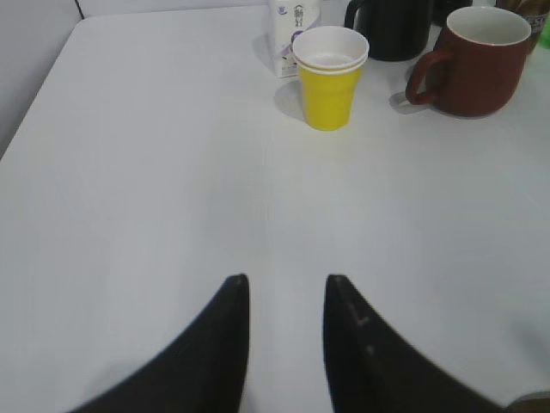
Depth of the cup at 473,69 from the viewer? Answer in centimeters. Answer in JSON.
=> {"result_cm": 40}
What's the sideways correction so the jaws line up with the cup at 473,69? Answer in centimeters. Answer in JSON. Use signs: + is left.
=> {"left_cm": -18}
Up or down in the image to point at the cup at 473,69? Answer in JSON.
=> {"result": "up"}
